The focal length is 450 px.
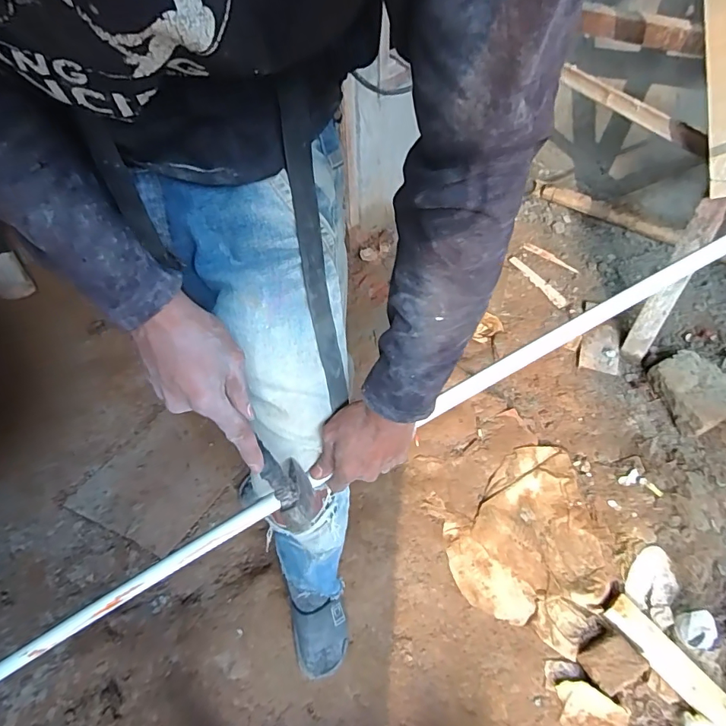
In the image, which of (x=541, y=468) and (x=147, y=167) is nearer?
(x=147, y=167)

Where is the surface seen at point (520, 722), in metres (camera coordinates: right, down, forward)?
(0.297, 0.679, 0.857)

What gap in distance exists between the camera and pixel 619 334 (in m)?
1.33

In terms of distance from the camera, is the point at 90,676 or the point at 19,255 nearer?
the point at 90,676

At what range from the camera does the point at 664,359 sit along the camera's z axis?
1211 millimetres

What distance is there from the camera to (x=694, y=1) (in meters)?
1.28

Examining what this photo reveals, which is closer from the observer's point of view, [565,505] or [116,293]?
[116,293]

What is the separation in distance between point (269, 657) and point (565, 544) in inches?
26.56

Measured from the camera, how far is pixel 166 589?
96.2 cm

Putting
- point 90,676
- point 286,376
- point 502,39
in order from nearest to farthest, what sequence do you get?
point 502,39 → point 286,376 → point 90,676

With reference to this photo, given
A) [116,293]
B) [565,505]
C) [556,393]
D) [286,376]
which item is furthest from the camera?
[556,393]

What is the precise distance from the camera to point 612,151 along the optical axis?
5.535 feet

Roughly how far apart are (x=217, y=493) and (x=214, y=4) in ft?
3.40

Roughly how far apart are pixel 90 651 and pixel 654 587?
1.17 m

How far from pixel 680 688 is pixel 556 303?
1005 millimetres

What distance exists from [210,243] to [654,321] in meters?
1.22

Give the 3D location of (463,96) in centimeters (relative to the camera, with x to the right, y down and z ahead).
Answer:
(5.3, -14.0, 23.7)

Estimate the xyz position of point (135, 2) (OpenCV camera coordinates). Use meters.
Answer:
(-0.096, -0.152, 0.190)

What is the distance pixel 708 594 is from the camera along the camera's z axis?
3.340 ft

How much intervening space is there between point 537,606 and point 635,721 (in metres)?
0.25

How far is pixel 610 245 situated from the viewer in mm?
1601

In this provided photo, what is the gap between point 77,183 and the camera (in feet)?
1.04

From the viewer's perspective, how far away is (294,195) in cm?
39.9
